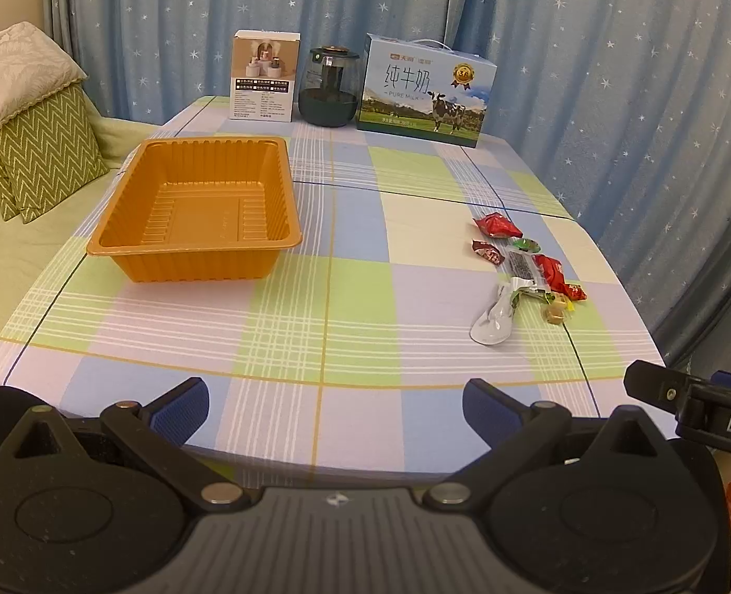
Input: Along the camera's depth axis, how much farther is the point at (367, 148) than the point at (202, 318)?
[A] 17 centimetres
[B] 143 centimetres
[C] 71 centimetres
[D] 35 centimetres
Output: D
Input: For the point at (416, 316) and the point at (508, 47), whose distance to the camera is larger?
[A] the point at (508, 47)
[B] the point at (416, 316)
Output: A
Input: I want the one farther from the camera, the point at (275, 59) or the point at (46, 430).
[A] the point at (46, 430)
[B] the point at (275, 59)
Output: B
